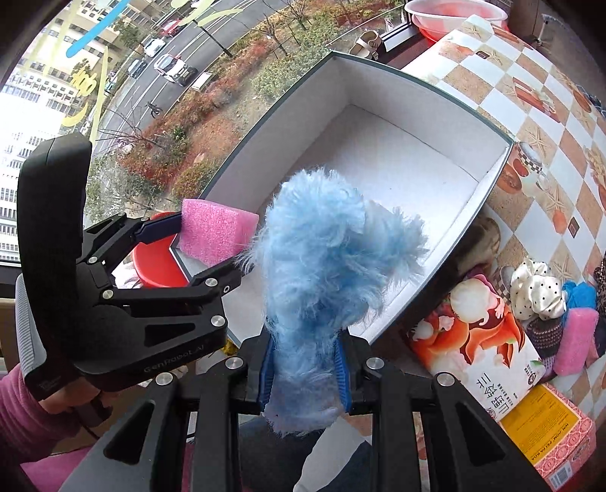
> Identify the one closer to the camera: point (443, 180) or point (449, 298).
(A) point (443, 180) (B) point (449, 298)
B
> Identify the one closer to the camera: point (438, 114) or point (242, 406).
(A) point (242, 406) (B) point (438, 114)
A
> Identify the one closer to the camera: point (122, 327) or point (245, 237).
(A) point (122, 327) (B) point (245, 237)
A
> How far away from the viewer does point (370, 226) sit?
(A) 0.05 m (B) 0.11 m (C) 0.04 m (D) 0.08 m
B
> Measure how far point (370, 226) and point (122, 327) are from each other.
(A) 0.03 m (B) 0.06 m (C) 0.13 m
C
